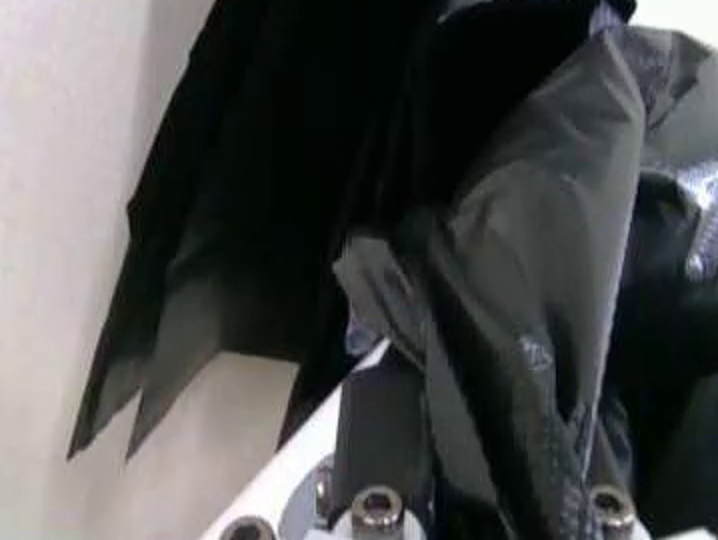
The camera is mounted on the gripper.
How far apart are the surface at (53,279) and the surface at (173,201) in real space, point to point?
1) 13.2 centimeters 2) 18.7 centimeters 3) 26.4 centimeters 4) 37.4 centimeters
1
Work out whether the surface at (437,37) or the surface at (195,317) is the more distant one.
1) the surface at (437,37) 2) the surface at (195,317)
2
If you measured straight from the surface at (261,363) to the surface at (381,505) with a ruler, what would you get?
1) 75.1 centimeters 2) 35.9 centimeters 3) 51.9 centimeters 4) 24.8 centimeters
2
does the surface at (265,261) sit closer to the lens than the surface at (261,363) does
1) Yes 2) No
1
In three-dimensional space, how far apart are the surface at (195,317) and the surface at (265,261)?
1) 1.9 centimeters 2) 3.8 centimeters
2
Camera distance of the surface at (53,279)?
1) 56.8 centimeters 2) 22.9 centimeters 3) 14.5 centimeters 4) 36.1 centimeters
4
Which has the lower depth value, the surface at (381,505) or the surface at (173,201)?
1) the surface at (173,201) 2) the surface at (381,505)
2
